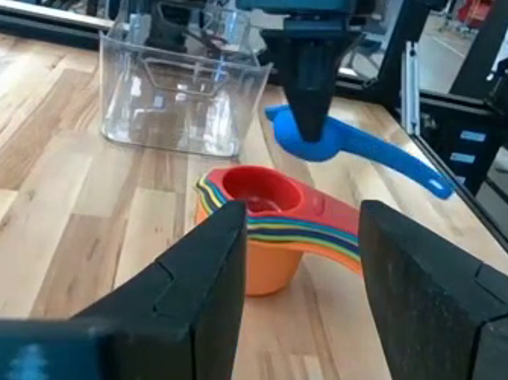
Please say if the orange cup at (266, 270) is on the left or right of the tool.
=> left
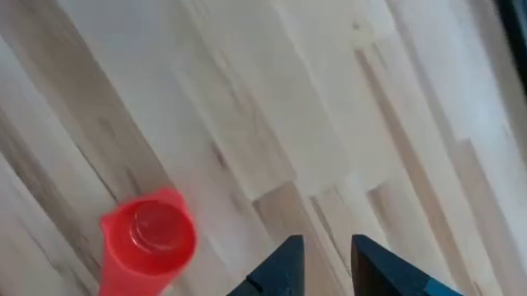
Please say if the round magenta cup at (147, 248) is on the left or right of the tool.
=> left
